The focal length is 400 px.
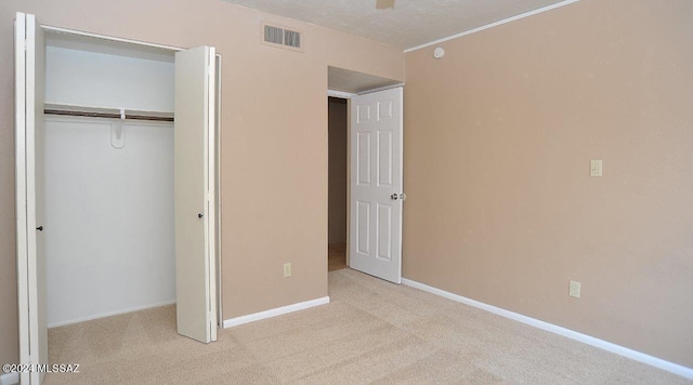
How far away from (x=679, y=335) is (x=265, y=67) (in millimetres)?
3411

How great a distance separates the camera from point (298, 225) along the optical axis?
350cm

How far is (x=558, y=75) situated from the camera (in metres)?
2.97

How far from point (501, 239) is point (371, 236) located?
5.17ft

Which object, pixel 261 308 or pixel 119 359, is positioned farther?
pixel 261 308

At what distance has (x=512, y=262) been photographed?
3.32m

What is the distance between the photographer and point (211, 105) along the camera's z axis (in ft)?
8.70

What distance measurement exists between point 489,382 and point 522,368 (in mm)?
314

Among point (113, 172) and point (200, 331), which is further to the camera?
point (113, 172)

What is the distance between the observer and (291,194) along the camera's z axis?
3.44 m

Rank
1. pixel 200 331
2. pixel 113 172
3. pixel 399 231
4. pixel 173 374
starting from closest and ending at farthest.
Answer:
1. pixel 173 374
2. pixel 200 331
3. pixel 113 172
4. pixel 399 231

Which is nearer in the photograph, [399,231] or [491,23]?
[491,23]

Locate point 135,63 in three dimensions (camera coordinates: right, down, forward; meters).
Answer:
(-1.77, -1.09, 3.33)

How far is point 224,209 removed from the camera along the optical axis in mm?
3066

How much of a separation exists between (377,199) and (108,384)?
9.75 feet

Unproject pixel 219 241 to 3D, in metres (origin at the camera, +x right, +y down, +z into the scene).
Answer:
(-0.98, 0.38, 3.05)

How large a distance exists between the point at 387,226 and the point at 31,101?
322 centimetres

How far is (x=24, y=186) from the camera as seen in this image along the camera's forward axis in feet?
6.77

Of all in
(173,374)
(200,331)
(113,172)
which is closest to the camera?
(173,374)

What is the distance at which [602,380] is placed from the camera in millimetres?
2369

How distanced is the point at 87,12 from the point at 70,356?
2210 millimetres

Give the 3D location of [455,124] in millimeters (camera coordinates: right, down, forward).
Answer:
(1022, -636, 3723)

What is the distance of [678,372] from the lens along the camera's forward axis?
8.04ft
